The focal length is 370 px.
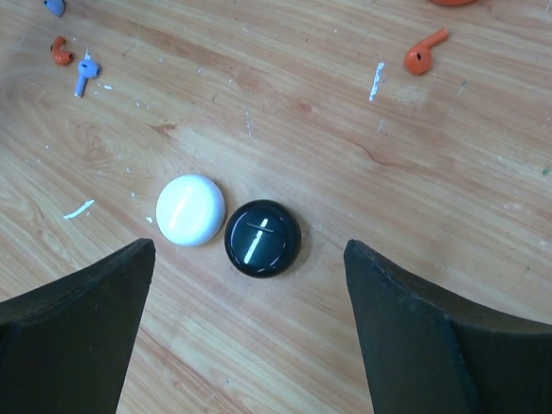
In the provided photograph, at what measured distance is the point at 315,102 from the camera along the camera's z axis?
0.25 m

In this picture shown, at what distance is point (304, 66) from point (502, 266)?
17.2 centimetres

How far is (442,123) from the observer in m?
0.22

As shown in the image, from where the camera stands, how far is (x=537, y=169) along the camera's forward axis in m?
0.20

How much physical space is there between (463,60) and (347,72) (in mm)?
69

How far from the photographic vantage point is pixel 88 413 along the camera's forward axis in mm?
95

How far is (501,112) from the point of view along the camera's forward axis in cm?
21.1

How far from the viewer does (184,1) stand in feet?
0.96

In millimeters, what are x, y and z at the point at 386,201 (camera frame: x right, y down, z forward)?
(67, -3, 224)

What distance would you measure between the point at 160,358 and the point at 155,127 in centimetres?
17.2

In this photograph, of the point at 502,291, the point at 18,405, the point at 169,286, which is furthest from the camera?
the point at 169,286

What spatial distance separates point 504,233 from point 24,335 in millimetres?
219

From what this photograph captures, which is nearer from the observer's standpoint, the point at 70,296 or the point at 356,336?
the point at 70,296

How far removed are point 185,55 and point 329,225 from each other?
176 millimetres

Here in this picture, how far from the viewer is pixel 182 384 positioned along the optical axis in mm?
248

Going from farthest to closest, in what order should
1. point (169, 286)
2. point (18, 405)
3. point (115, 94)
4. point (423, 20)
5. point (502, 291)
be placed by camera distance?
point (115, 94) > point (169, 286) > point (423, 20) > point (502, 291) > point (18, 405)

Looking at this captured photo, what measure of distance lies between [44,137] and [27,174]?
3.7 centimetres

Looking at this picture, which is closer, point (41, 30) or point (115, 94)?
point (115, 94)

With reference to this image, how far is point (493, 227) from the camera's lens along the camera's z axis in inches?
8.07

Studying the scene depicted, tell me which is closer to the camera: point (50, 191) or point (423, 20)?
point (423, 20)

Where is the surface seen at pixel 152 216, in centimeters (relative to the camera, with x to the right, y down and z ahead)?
(-9.3, 0.7, 27.4)

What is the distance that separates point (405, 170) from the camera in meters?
0.22

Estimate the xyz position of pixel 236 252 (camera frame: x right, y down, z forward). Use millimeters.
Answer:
(-25, 28, 228)
